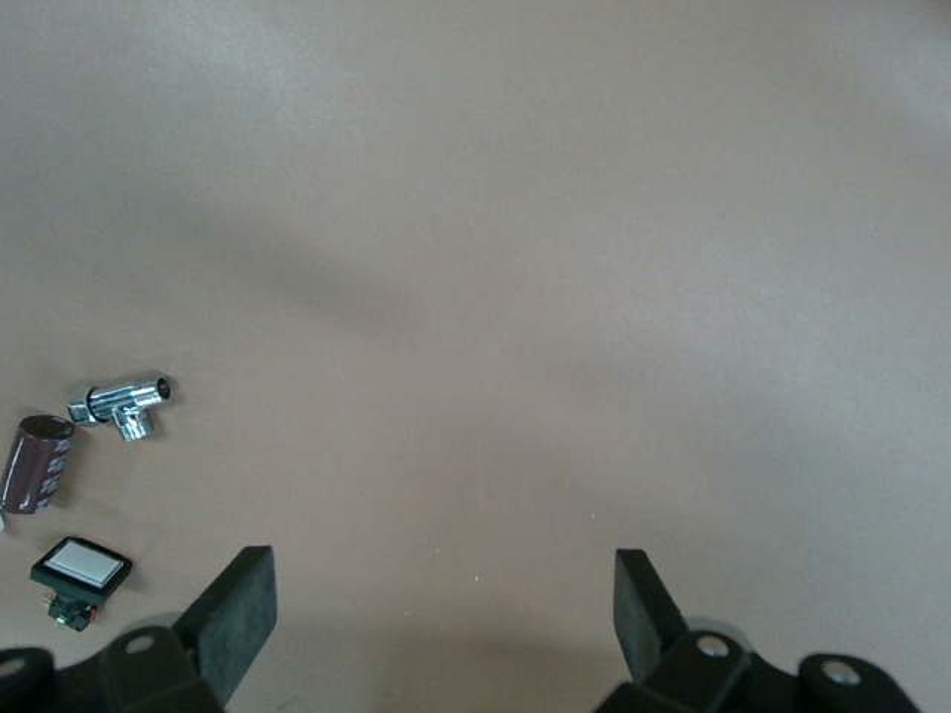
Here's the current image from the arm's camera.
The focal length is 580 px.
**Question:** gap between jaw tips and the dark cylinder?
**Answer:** About 0.341 m from the dark cylinder.

